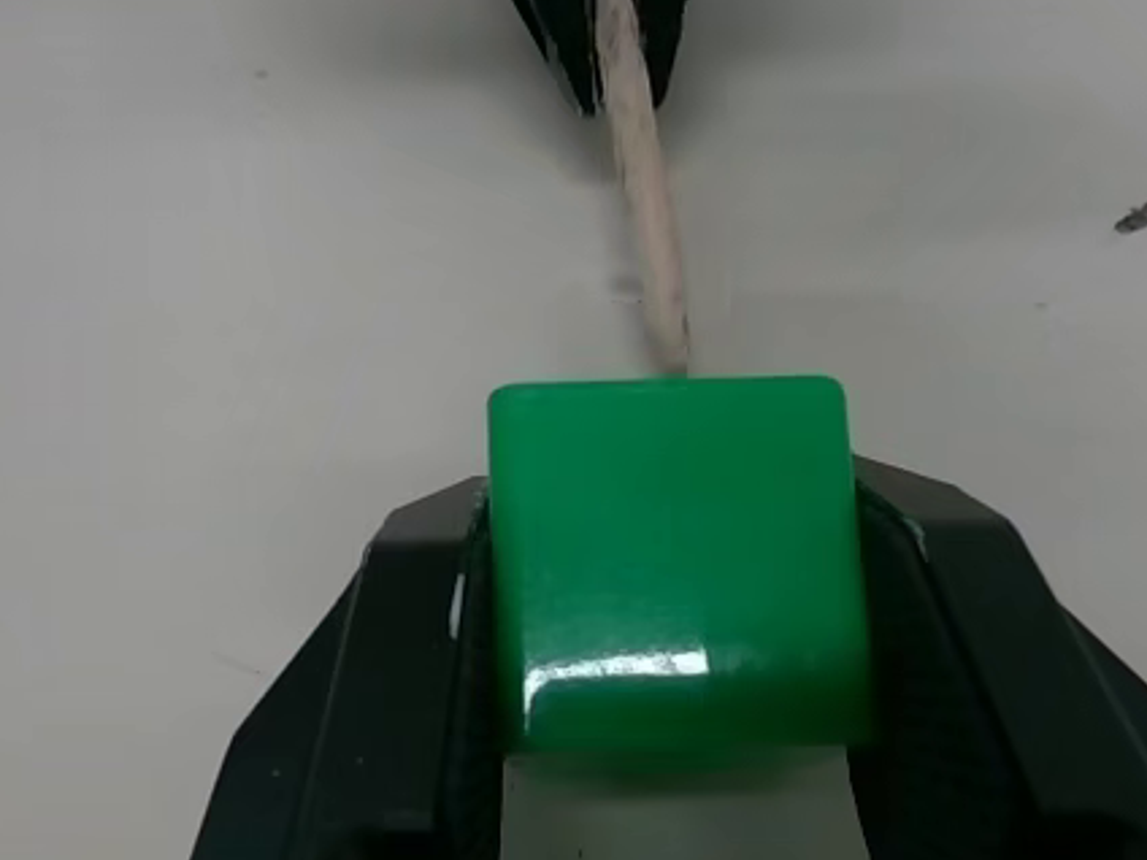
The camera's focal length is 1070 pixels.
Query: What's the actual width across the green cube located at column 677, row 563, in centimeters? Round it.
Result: 3 cm.
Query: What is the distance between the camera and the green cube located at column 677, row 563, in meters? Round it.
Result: 0.08 m.
